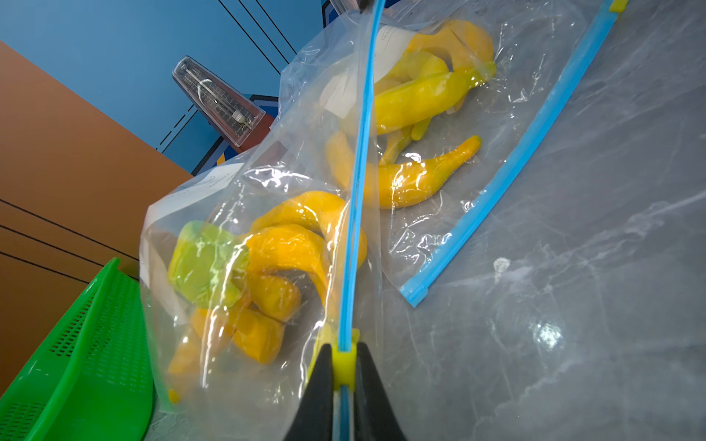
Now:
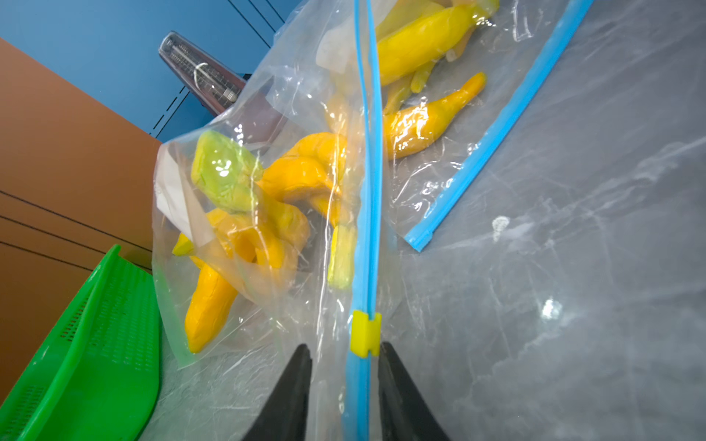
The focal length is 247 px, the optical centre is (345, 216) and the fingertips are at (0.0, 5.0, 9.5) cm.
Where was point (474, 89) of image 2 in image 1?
[470, 150]
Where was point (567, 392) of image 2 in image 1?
[567, 437]
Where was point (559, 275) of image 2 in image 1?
[557, 321]
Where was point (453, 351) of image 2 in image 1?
[456, 389]
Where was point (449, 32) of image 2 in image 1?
[447, 94]
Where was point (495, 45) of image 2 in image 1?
[492, 106]
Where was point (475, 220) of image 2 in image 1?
[476, 259]
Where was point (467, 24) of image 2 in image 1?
[466, 86]
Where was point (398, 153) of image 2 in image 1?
[396, 204]
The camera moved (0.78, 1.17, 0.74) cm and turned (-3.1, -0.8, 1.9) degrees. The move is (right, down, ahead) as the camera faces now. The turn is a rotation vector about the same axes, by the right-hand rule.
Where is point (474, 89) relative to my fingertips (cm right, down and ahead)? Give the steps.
In image 1: (470, 150)
Lens distortion: small, but non-square pixels can throw off triangulation
Depth by eye ≈ 17.8 cm
Right of the camera ≈ 9.3 cm
Down from the camera ≈ -8.6 cm
From the fingertips = (right, down, depth) − fingertips = (9.3, -8.6, 17.8) − (0.0, 5.0, 9.5) = (9.3, -13.6, 8.3) cm
Between the fingers? no
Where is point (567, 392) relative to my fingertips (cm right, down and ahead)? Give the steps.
In image 1: (567, 437)
Lens distortion: small, but non-square pixels can throw off triangulation
Depth by eye ≈ 9.1 cm
Right of the camera ≈ 8.2 cm
Down from the camera ≈ 6.1 cm
From the fingertips = (right, down, depth) − fingertips = (8.2, 6.1, 9.1) − (0.0, 5.0, 9.5) = (8.2, 1.1, -0.4) cm
Between the fingers? no
